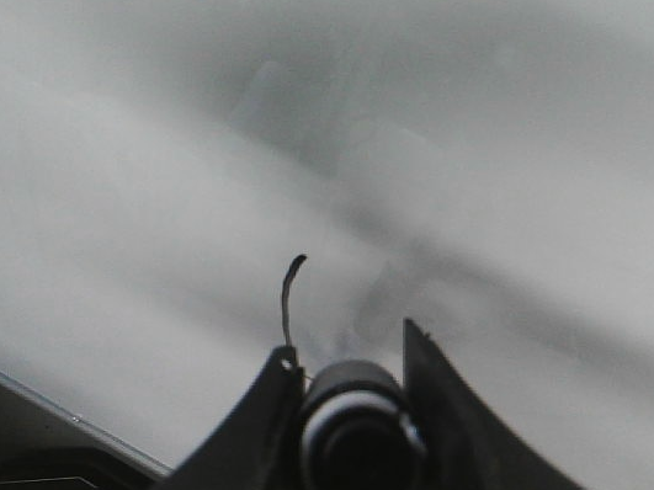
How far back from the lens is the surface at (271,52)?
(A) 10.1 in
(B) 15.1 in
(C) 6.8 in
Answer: (C) 6.8 in
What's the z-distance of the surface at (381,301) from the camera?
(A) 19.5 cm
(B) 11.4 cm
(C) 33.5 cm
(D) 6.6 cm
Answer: (A) 19.5 cm
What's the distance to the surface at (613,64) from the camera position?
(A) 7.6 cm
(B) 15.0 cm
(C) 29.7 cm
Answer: (B) 15.0 cm
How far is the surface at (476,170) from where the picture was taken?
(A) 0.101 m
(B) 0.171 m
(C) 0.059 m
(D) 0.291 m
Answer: (B) 0.171 m
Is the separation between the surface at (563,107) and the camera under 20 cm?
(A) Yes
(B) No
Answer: (A) Yes
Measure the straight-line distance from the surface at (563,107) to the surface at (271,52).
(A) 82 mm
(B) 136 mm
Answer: (A) 82 mm
